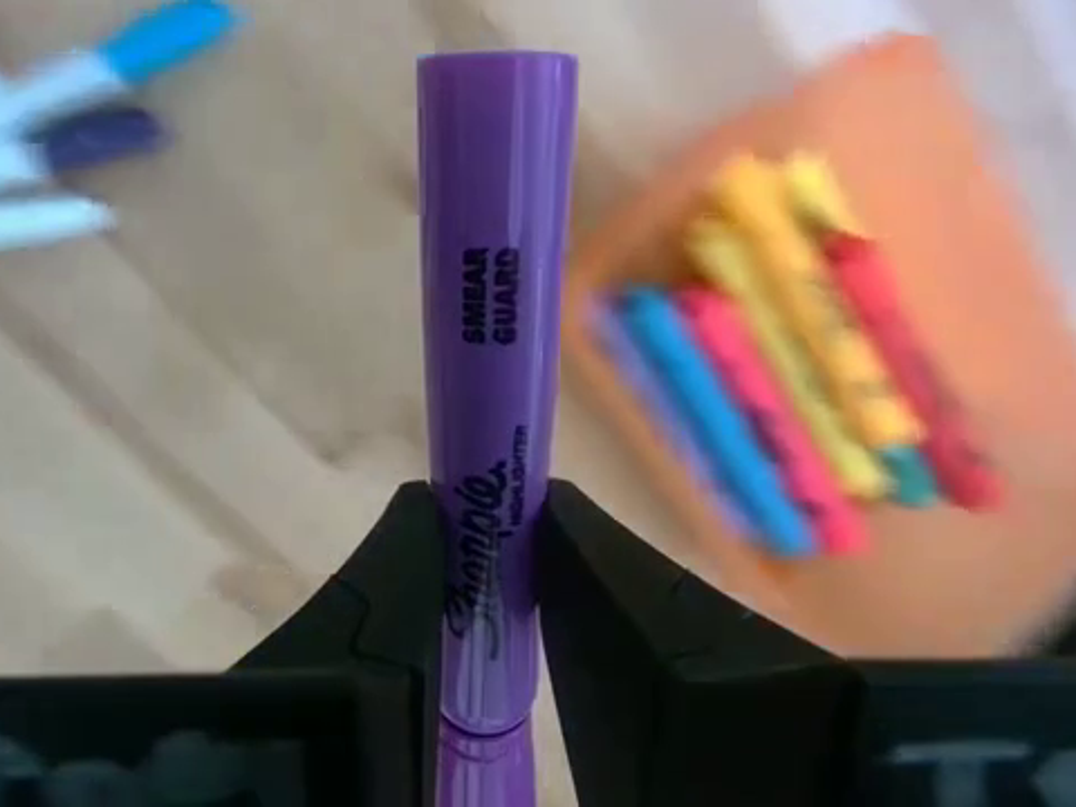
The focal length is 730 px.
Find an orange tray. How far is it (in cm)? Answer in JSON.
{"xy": [965, 579], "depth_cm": 31.8}
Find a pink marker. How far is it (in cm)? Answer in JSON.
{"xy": [716, 326], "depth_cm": 25.5}
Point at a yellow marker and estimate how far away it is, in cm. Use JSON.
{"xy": [716, 247], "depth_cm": 25.0}
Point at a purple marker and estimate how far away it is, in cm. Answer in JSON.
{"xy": [496, 97], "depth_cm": 7.6}
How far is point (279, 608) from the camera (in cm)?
26.6
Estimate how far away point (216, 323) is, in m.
0.24
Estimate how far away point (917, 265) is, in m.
0.28
